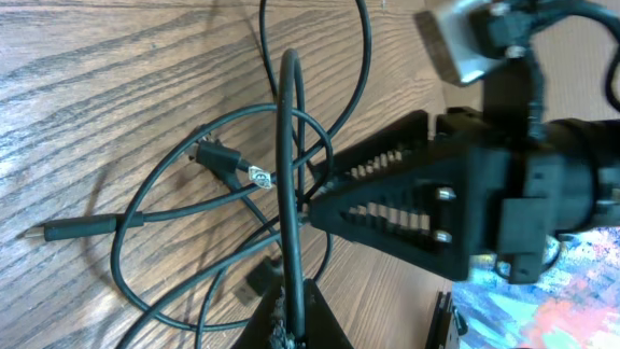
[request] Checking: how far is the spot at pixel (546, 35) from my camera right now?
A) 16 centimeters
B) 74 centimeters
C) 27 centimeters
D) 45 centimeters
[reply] B
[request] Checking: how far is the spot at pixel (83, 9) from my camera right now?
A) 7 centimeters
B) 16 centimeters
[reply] B
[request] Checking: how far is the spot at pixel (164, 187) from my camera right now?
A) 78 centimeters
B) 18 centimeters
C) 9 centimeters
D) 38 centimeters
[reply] B
